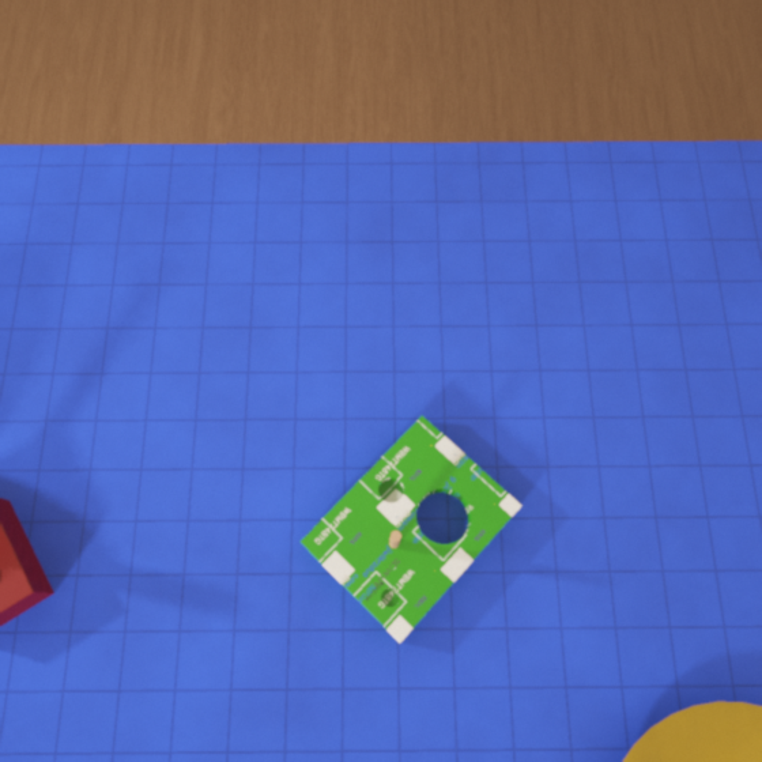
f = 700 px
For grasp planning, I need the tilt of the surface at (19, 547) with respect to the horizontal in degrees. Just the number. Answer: 89
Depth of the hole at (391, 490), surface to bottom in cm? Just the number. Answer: 0.5
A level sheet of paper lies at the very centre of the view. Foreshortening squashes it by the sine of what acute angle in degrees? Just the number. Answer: 72
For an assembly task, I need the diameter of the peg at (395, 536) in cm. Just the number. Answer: 0.6
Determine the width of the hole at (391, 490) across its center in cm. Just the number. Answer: 1.5
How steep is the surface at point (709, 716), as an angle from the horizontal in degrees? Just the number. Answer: 14
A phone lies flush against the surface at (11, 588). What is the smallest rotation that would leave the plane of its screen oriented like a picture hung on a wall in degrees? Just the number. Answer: 90
